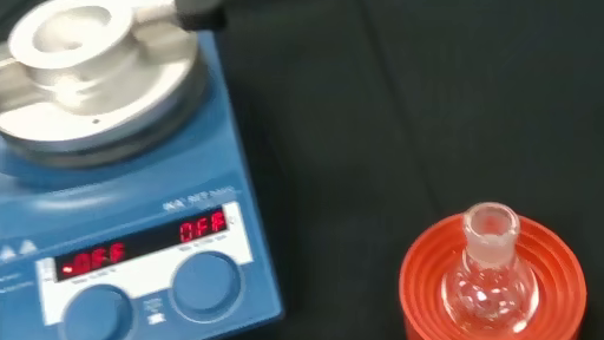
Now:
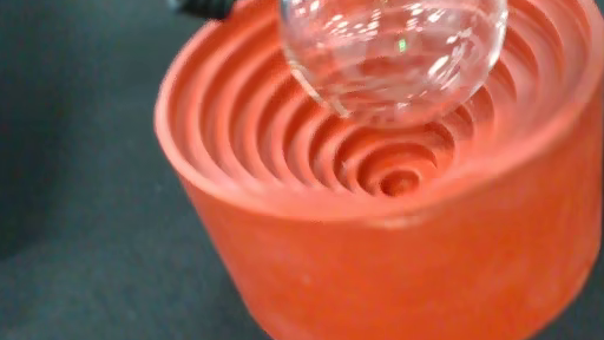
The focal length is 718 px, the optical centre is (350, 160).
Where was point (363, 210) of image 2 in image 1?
out of view
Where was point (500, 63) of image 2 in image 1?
[541, 284]
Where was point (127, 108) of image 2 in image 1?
[335, 230]
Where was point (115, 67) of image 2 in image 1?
[320, 197]
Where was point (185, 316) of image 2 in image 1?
out of view
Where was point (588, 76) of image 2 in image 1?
[575, 318]
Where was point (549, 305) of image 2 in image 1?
out of view
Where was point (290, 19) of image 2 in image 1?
[459, 267]
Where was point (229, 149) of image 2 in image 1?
[426, 313]
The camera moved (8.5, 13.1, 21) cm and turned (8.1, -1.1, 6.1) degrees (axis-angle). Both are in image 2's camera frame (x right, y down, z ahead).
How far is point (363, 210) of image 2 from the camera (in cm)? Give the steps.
Match in image 1: out of view, so can't triangulate
Depth by eye ≈ 12.0 cm
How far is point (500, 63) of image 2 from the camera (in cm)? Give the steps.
Match in image 1: (541, 284)
Lens distortion: small
Corrected for the turn = (541, 284) rotated by (-8.1, 1.1, -6.1) degrees = (581, 370)
Parallax in y = 370 - 63 = 307 px
Pixels from centre = 370 - 160 = 210 px
Depth = (focal length * move down - pixels from centre * move ahead) / parallax = (718 * 13.1 - 210 * 21) / 307 = (9405.8 - 4410) / 307 = 4995.8 / 307 = 16.3 cm
